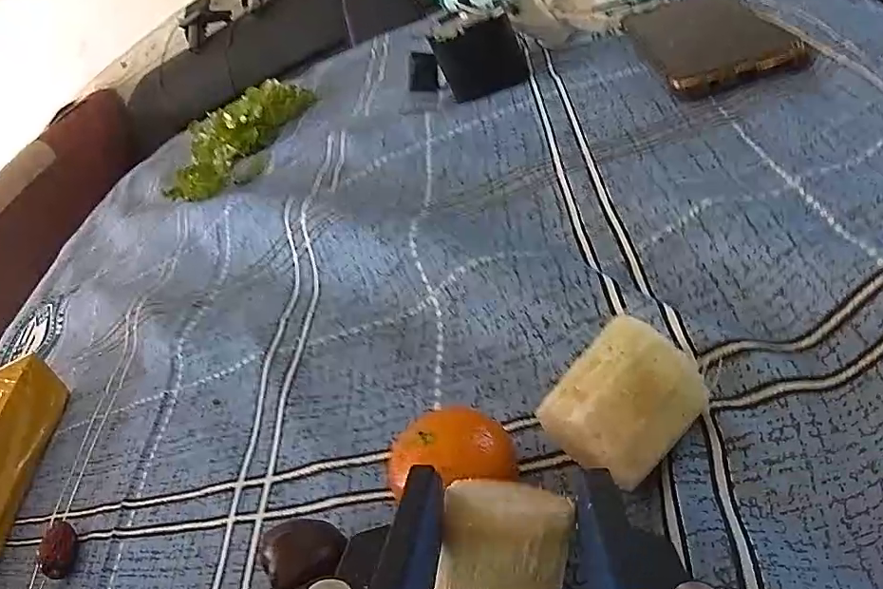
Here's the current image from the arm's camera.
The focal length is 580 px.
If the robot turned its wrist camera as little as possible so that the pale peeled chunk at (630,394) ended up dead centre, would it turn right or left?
right
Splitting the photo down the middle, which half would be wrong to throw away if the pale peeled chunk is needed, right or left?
right
